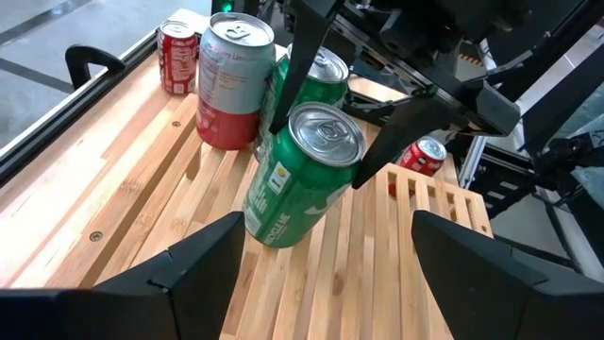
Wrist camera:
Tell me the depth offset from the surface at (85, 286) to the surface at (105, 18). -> The surface at (105, 18) sits 192.1 cm further back.
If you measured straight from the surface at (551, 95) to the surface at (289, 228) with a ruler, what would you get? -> Estimated: 321.1 cm.
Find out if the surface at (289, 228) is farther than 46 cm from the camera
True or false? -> false
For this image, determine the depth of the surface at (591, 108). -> It's about 200.8 cm away.
